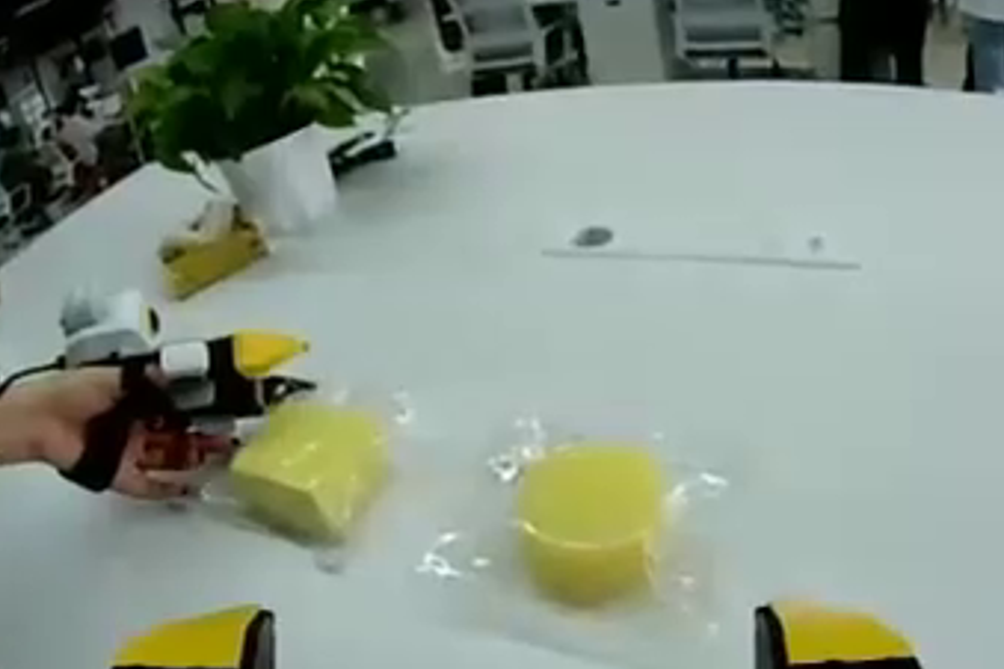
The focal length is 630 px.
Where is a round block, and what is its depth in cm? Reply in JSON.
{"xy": [587, 519], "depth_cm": 29.2}
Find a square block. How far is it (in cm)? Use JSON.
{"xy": [309, 469], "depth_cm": 36.0}
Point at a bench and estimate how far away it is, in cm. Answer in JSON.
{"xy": [981, 383], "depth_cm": 33.1}
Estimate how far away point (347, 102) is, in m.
0.77
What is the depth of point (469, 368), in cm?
47.5
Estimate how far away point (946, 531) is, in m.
0.26
